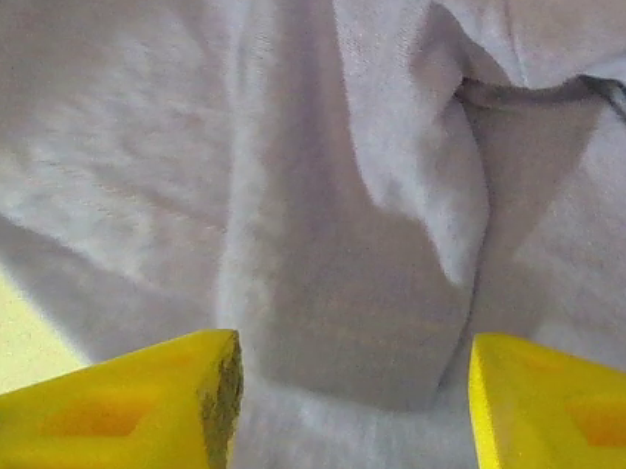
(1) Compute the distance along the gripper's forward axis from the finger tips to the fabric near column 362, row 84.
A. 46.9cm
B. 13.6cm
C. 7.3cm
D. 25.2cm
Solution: C
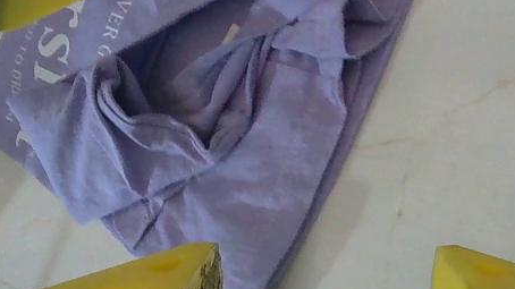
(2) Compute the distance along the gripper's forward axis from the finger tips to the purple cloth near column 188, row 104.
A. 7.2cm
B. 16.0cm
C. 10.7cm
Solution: B
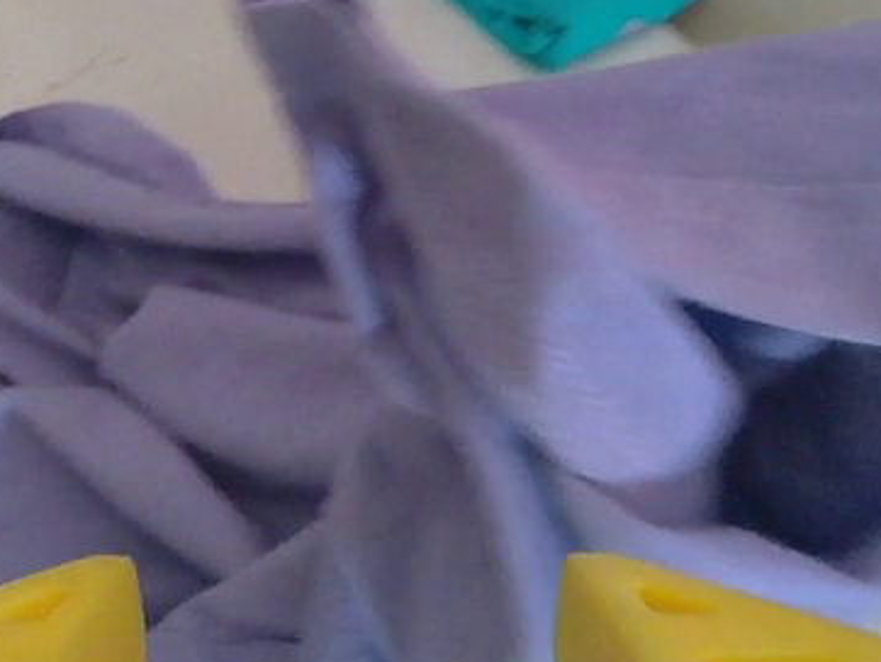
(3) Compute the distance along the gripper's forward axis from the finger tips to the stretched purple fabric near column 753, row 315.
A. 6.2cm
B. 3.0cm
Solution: B
